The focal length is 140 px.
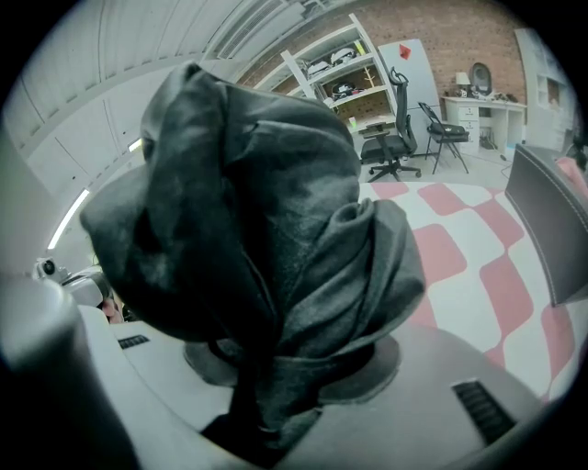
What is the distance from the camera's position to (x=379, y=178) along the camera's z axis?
157.6cm

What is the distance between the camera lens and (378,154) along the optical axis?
47.56 inches

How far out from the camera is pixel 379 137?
1045 mm

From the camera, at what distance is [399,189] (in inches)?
9.52

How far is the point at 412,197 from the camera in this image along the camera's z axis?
211 millimetres

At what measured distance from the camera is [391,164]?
1357 millimetres

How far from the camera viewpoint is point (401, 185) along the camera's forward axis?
0.243 meters

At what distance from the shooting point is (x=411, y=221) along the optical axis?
0.615 ft

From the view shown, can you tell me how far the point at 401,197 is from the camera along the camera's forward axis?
0.226 m
